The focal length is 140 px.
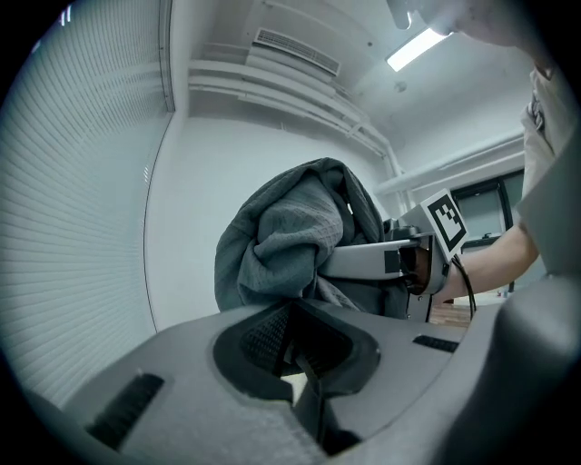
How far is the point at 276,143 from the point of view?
136.6 cm

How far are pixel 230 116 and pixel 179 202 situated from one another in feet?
3.576

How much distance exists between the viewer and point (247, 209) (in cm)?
12.3

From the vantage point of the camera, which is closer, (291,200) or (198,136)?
(291,200)

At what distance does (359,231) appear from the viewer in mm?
140

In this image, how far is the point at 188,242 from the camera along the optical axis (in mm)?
901

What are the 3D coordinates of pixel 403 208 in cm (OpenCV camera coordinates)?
(184.0, -38.4, 186.5)

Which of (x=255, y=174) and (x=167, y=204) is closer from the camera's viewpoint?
(x=167, y=204)

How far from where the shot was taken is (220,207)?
1.045m

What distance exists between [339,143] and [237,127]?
4.989ft

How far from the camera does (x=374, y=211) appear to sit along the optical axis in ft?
0.449

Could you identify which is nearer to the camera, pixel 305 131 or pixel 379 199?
pixel 305 131

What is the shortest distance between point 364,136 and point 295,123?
1.030m

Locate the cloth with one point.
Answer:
[291,237]

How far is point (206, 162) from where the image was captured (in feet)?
3.394

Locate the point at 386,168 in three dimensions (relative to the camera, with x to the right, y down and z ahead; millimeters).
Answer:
(1660, -1109, 1991)

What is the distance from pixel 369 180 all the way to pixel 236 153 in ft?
6.636

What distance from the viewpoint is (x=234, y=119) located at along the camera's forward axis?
46.88 inches
